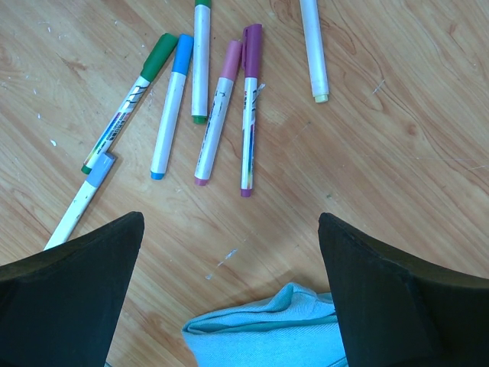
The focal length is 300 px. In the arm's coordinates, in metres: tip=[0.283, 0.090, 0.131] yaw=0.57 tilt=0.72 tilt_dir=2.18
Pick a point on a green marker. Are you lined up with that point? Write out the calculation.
Green marker: pixel (165, 45)
Where the gripper would land if lowered straight down: (238, 185)
Error right in the picture ≈ -0.060 m
Error up in the picture ≈ 0.114 m
Picture right, in the arm's axes = (cos(yaw), sin(yaw)) = (cos(0.57), sin(0.57)) = (0.842, 0.540)
Picture up, in the arm's axes = (-sin(yaw), cos(yaw)) = (-0.540, 0.842)
Move = error right × picture right + error up × picture up = -0.060 × (0.842, 0.540) + 0.114 × (-0.540, 0.842) = (-0.112, 0.064) m
Target = tip + move = (0.283, 0.090) + (-0.112, 0.064) = (0.171, 0.154) m
Distance to move = √((-0.112)² + 0.064²) = 0.129 m
Lined up (within 0.02 m)? 0.129 ≥ 0.02, so no
